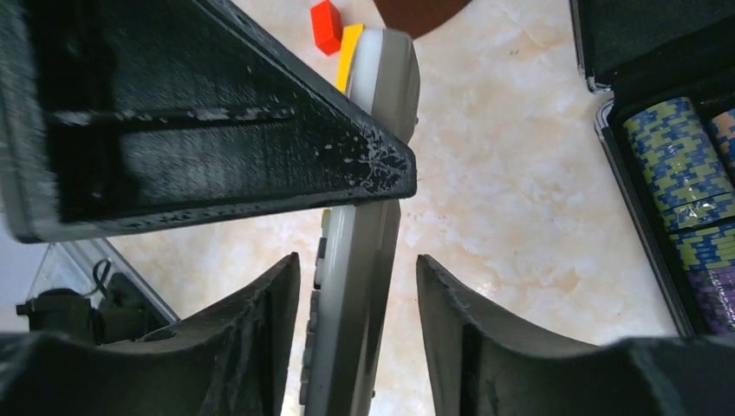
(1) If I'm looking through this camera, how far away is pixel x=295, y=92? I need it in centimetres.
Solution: 9.2
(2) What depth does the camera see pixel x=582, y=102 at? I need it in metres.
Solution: 0.306
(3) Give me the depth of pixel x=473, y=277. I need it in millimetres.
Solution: 327
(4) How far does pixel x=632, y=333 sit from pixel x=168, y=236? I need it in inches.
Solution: 21.2
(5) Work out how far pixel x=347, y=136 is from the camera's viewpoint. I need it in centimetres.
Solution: 9.5
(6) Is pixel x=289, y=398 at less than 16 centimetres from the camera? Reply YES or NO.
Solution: YES
